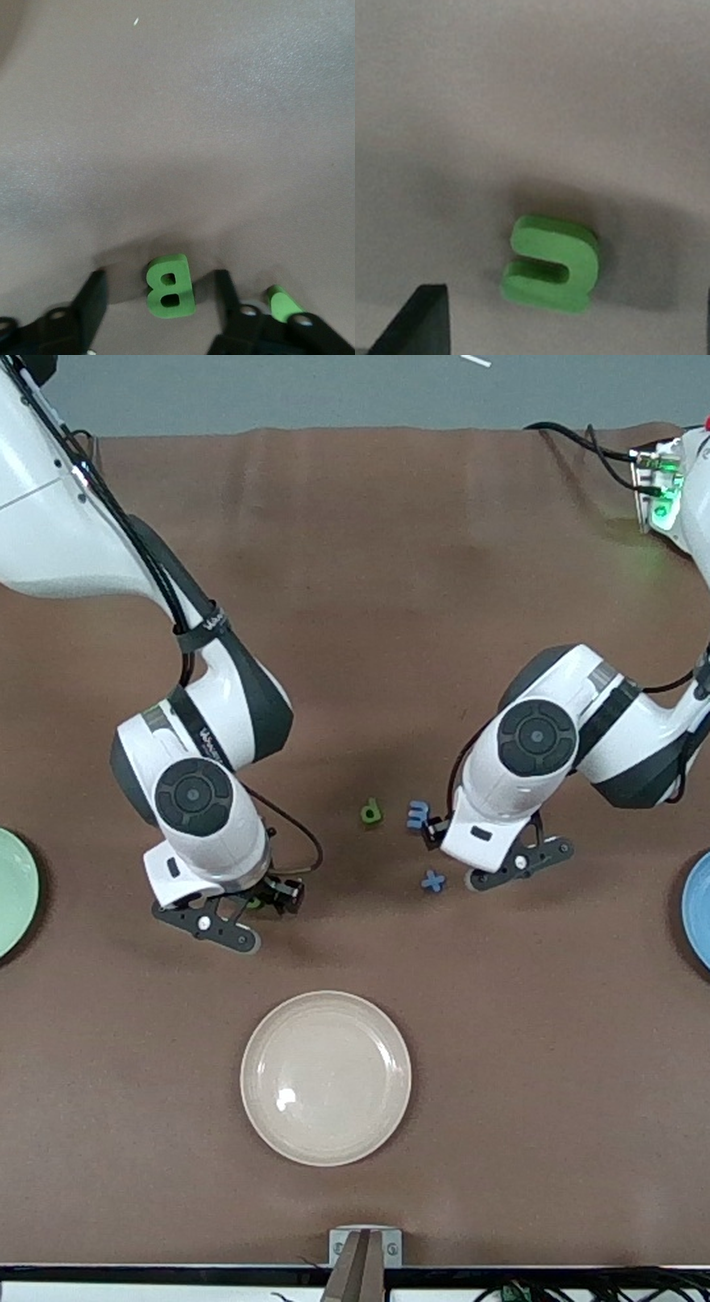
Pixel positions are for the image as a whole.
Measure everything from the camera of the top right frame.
### What is the distance between the camera and the small green curved foam letter at x=550, y=263 (mm)?
172 mm

### Work out how far the point at x=366, y=330 is from the camera's viewpoint. Answer in mm.
188 mm

### need distance the small green curved foam letter at x=550, y=263 to the point at x=453, y=60
Answer in mm.
61 mm

### What distance is there between the point at x=647, y=189 and the point at x=525, y=265 (mm)?
39 mm

### What depth does the camera see the point at x=366, y=354 at (mm)?
133 mm

### Please give distance of the point at x=386, y=67 from the point at x=382, y=157. Answer in mm.
24 mm

